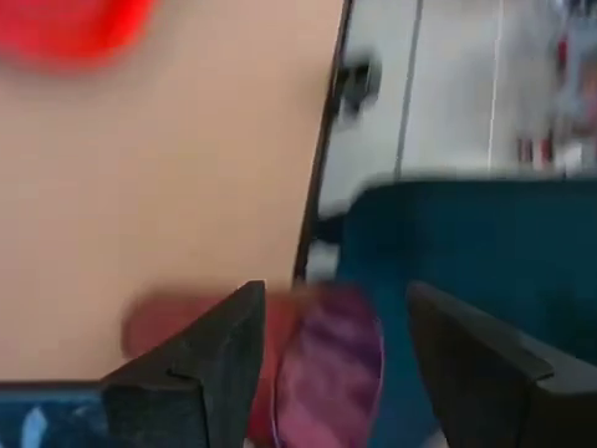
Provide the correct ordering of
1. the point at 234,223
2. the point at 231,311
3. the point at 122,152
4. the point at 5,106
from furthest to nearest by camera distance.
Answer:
the point at 234,223 > the point at 122,152 > the point at 5,106 > the point at 231,311

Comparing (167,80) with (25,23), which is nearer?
(25,23)

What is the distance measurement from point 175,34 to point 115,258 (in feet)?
0.590

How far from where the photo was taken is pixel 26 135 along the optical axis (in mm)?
237

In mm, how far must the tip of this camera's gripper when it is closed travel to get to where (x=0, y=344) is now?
218

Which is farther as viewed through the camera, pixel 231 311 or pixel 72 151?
pixel 72 151

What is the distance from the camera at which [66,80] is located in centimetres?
25.4

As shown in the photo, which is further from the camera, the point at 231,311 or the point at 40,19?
the point at 40,19

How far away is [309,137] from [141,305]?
0.250 meters

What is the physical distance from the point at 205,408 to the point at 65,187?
0.239 metres

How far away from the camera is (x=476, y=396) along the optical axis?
7.1 cm

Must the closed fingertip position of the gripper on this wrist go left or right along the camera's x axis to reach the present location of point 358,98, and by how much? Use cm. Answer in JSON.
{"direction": "right", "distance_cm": 5.7}

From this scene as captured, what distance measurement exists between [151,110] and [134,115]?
15mm

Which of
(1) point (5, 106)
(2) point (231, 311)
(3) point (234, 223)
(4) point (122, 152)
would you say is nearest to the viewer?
(2) point (231, 311)

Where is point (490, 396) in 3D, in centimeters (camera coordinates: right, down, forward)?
(3.2, 2.9, 6.7)

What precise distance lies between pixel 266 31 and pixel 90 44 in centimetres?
18.9

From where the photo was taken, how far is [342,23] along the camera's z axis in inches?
19.46

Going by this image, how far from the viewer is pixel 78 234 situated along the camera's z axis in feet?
0.846

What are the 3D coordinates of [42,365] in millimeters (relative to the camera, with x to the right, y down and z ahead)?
(-154, 85, 240)

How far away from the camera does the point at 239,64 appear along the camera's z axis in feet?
1.203

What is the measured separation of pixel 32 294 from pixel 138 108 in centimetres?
14.2

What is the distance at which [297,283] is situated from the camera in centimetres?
42.1

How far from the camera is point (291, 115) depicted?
0.421 m

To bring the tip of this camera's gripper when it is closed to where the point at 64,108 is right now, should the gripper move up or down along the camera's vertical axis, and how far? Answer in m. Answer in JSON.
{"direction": "up", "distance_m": 0.092}

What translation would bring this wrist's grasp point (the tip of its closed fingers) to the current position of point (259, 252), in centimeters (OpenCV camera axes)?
(-4.8, 0.6, 27.2)

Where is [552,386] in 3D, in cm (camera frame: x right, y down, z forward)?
(3.5, 2.3, 5.5)

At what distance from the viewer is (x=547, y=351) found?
66mm
